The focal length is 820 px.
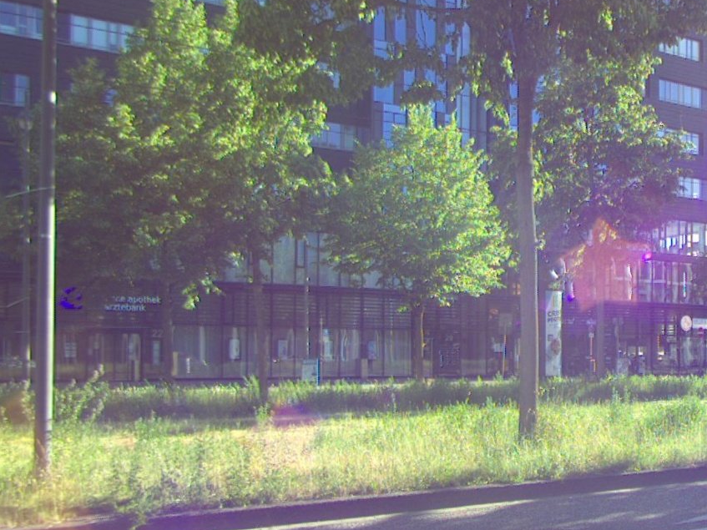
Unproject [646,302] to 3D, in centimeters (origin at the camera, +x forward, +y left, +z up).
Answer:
(5549, -2060, -243)

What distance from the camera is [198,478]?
7854mm

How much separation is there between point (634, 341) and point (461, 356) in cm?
1294

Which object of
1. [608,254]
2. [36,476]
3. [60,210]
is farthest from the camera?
[60,210]

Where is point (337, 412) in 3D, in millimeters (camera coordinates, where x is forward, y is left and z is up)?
(17198, 305, -2960)

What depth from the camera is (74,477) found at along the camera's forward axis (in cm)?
770

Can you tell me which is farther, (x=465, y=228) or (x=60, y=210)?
(x=465, y=228)

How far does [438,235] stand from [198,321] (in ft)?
57.1

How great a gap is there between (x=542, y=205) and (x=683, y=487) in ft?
57.2

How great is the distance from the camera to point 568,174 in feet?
73.7

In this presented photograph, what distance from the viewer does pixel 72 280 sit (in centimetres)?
2851

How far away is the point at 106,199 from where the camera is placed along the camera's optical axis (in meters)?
27.7

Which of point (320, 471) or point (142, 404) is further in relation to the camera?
point (142, 404)

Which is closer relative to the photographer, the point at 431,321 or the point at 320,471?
the point at 320,471

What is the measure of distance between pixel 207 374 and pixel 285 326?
15.8ft

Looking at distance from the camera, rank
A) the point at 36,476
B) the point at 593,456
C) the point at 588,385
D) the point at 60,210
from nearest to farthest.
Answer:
the point at 36,476 → the point at 593,456 → the point at 588,385 → the point at 60,210

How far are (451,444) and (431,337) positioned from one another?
40.2m

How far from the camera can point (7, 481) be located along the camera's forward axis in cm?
755

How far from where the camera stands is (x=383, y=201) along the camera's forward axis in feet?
106

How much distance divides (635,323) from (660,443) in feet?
159

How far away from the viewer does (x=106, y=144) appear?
86.3 feet

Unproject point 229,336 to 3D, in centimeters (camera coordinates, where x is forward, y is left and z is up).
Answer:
(4525, 640, -371)

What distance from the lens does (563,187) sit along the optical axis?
22547 mm
